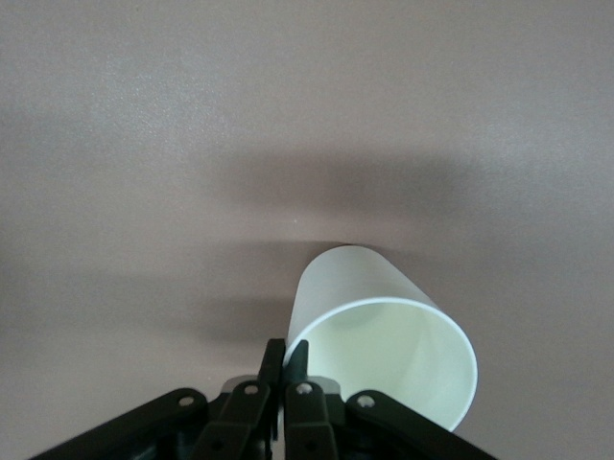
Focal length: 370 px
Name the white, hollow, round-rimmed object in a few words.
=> A cup
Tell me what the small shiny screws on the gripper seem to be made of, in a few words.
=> Metal
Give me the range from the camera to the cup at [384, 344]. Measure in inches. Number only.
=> 7.8
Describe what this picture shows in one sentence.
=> A black gripper is at the rim of a white cup, above a plain greyish surface with soft shadows.
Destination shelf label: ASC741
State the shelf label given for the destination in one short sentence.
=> The destination shelf label is ASC741.
